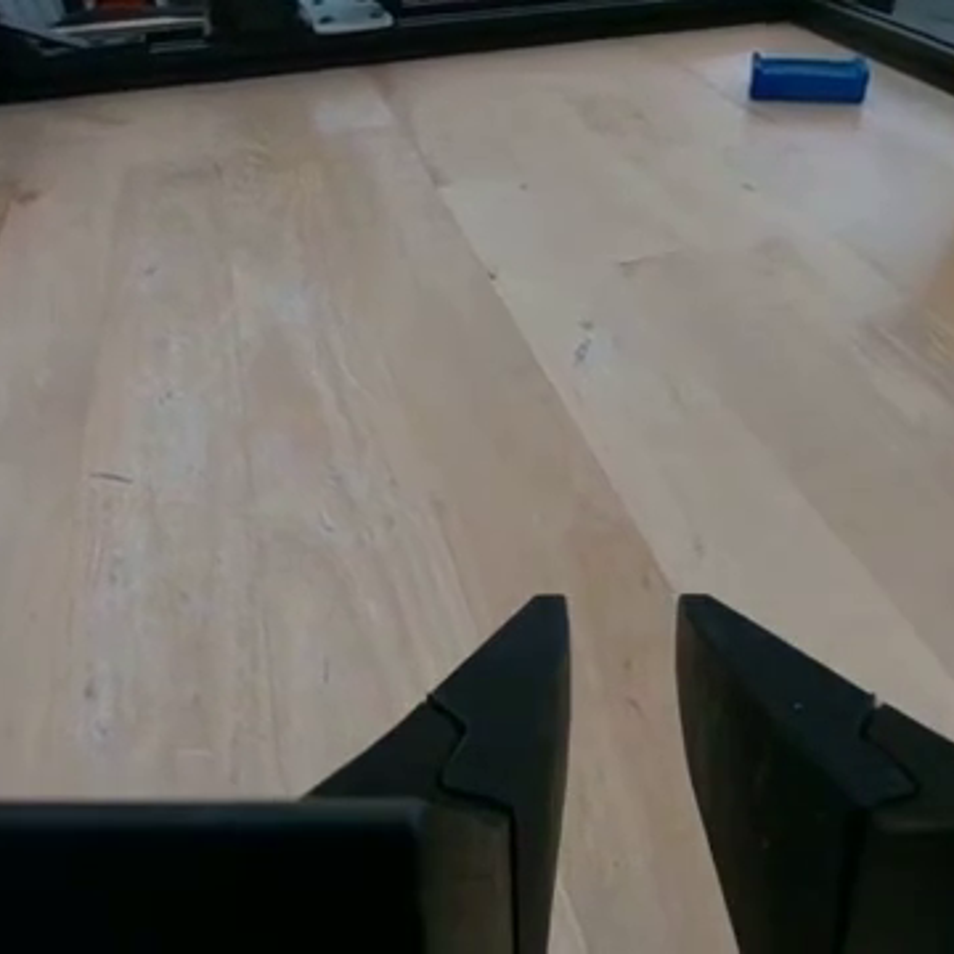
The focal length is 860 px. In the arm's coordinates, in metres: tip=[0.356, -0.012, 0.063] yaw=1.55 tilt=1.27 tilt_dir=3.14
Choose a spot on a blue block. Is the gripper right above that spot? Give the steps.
Blue block: at (806, 78)
Where the gripper would land: (623, 893)
Gap right in the picture: about 0.130 m
Gap up in the picture: about 0.423 m
Picture right, in the arm's axes = (cos(yaw), sin(yaw)) = (cos(1.55), sin(1.55)) = (0.021, 1.000)
Picture up, in the arm's axes = (-sin(yaw), cos(yaw)) = (-1.000, 0.021)
Move = gap right * picture right + gap up * picture up = 0.130 * (0.021, 1.000) + 0.423 * (-1.000, 0.021) = (-0.420, 0.139) m
Goal = tip + move = (0.356, -0.012) + (-0.420, 0.139) = (-0.064, 0.127) m
Length of the move = sqrt((-0.420)^2 + 0.139^2) = 0.442 m
Lined up (within 0.02 m)? 0.442 >= 0.02, so no
